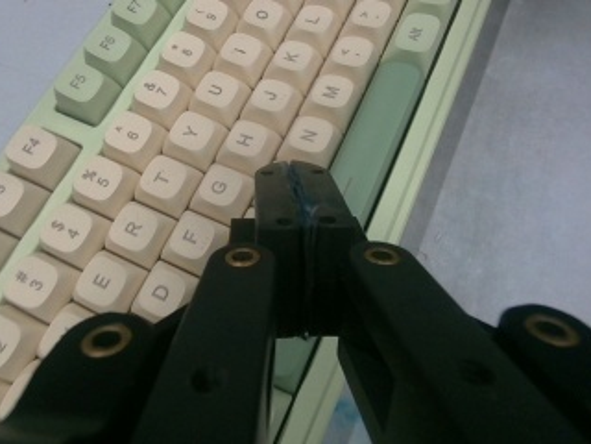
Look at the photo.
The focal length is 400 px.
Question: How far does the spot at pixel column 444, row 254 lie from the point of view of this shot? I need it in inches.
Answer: Along the camera's viewing axis, the spot at pixel column 444, row 254 is 5.8 in out.

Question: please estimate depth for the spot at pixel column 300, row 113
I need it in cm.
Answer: In this image, the depth of the spot at pixel column 300, row 113 is roughly 14.1 cm.

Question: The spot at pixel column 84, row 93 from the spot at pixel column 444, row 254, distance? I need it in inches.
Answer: The vector from the spot at pixel column 84, row 93 to the spot at pixel column 444, row 254 has a length of 5.5 in.

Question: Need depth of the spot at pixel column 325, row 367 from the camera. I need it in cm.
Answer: In camera coordinates, the spot at pixel column 325, row 367 has a depth of 11.5 cm.

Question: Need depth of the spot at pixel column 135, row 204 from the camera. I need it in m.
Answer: The distance between the lens and the spot at pixel column 135, row 204 is 0.127 m.

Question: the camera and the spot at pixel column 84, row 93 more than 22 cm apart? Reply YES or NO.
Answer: NO.

